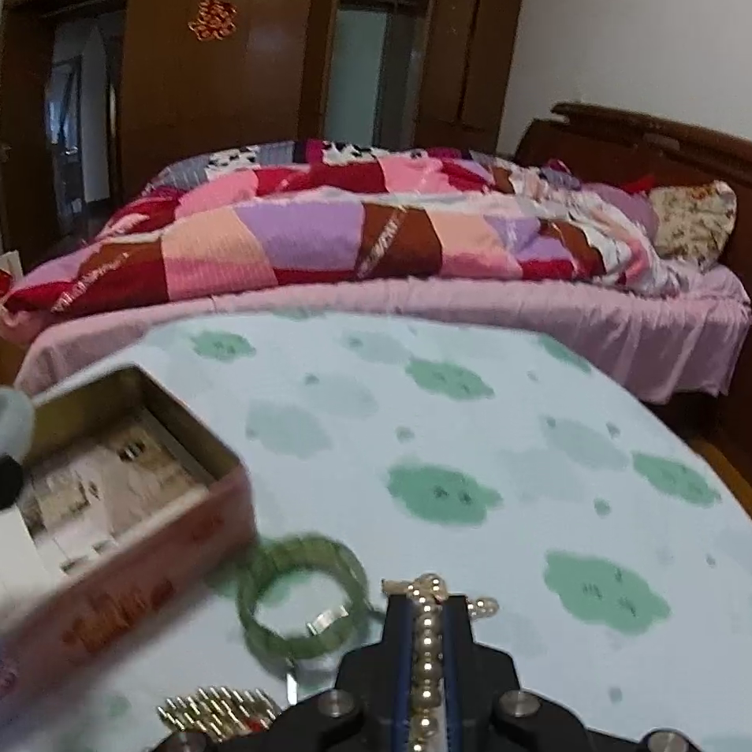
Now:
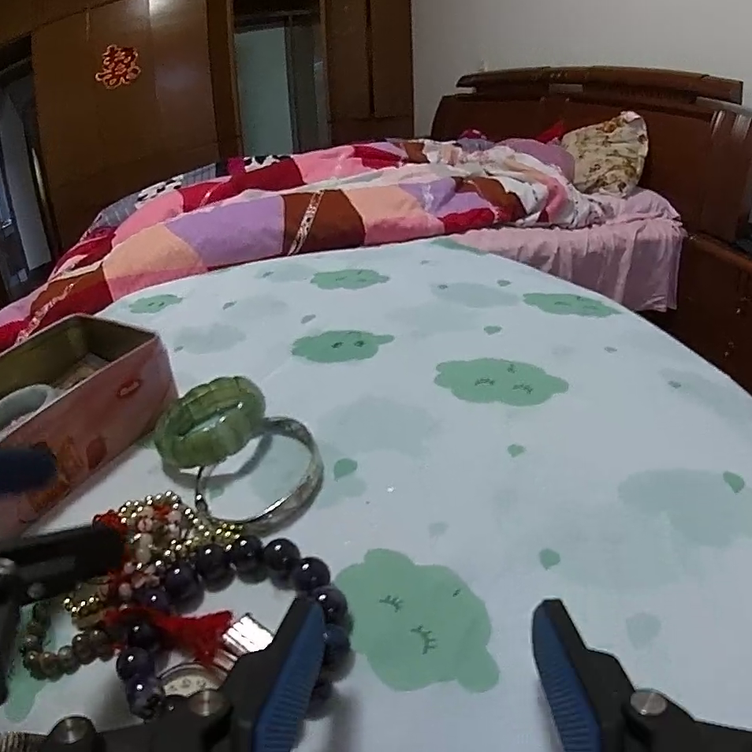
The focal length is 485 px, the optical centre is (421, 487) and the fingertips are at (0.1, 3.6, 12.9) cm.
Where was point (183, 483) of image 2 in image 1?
[270, 669]
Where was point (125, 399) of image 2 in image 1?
[201, 541]
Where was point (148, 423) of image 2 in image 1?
[222, 559]
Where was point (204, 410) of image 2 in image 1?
[291, 560]
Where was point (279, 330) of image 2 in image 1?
[371, 444]
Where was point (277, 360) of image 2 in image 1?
[370, 496]
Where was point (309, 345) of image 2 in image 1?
[407, 483]
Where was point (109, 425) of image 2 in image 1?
[180, 566]
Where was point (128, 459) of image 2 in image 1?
[199, 605]
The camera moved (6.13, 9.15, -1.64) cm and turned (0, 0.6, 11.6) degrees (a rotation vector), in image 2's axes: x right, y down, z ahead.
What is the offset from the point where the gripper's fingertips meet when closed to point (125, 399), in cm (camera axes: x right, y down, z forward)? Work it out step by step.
In image 1: (201, 541)
Lens distortion: too large to triangulate
Estimated depth ≈ 22.0 cm
Right of the camera ≈ -15.7 cm
Down from the camera ≈ -4.7 cm
Offset = (right, down, depth) - fingertips = (-15.7, -4.7, 22.0) - (0.1, 3.6, 12.9) = (-15.8, -8.3, 9.1) cm
Is that point where the fingertips would close? no
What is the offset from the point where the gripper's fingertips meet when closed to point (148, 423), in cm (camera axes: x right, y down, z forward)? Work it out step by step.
In image 1: (222, 559)
Lens distortion: too large to triangulate
Estimated depth ≈ 23.9 cm
Right of the camera ≈ -15.3 cm
Down from the camera ≈ -3.6 cm
Offset = (right, down, depth) - fingertips = (-15.3, -3.6, 23.9) - (0.1, 3.6, 12.9) = (-15.4, -7.2, 11.0) cm
Is that point where the fingertips would close? no
